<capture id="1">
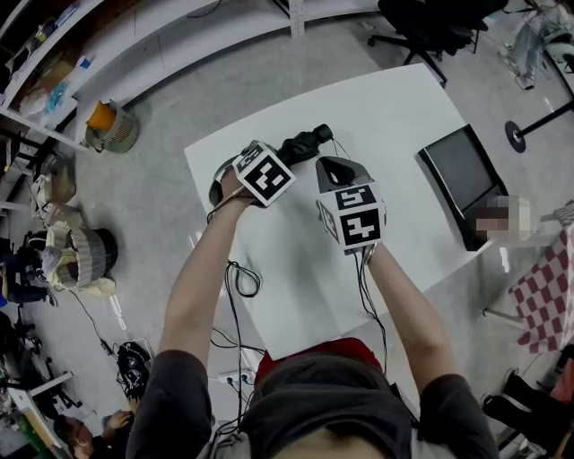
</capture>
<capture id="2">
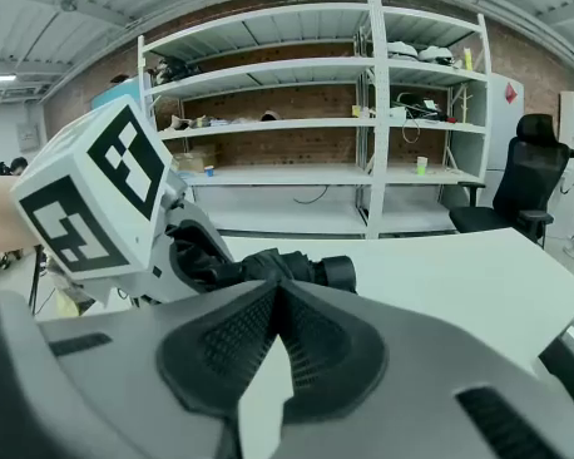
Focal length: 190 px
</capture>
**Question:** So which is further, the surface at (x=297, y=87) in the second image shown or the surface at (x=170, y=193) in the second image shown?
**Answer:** The surface at (x=297, y=87) in the second image shown.

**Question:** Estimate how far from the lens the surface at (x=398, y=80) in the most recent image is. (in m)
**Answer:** Looks like 1.26 m.

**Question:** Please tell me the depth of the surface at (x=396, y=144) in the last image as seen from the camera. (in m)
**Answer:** 1.65 m from the camera.

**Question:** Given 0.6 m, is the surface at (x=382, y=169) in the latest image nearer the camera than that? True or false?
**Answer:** False.

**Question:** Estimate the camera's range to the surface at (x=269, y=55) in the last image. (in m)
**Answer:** Roughly 1.36 m from the viewpoint.

